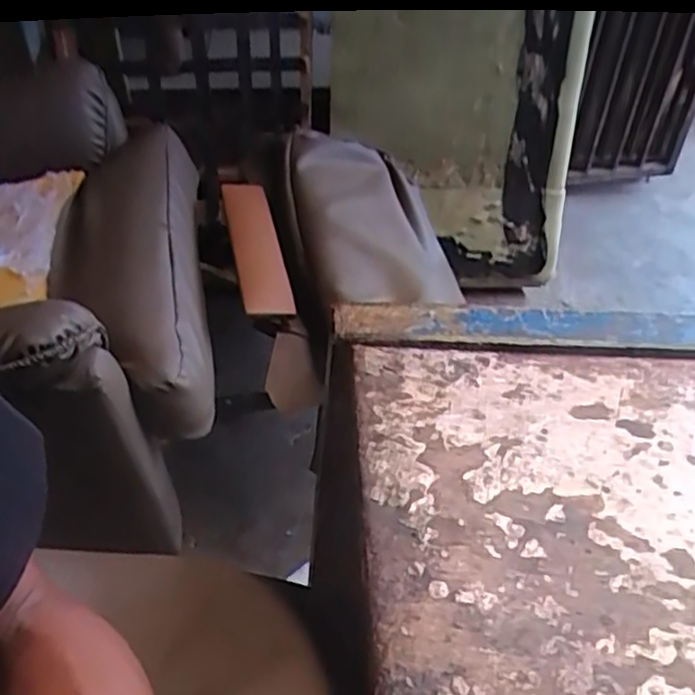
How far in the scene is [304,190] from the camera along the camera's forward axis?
1274mm

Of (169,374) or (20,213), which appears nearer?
(169,374)

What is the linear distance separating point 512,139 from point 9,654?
1.469 meters

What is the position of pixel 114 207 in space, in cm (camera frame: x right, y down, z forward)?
(-39.6, -23.8, 119.9)

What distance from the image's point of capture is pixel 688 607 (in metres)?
0.426

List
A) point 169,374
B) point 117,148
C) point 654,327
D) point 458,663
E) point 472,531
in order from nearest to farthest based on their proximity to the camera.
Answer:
1. point 458,663
2. point 472,531
3. point 654,327
4. point 169,374
5. point 117,148

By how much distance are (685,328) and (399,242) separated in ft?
2.137

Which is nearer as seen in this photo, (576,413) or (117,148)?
(576,413)

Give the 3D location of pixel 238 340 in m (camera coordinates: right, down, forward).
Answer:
(-0.241, -0.017, 1.560)

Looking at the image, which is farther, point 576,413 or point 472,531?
point 576,413

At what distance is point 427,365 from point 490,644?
0.221 meters

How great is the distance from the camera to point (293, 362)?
108.9 centimetres

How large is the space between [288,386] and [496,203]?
2.601ft

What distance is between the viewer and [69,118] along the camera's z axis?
1269 millimetres

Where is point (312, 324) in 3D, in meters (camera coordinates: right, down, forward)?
(-0.055, -0.036, 1.091)

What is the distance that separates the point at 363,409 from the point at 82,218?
0.885 meters

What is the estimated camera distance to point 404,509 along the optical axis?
18.13 inches

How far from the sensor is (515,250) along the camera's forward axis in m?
1.675

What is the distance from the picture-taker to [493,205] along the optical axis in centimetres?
160.9

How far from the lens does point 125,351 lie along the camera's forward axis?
97.5 cm

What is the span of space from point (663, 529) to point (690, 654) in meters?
0.083

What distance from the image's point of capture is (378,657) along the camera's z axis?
0.387m

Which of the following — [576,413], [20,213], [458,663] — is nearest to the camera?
[458,663]
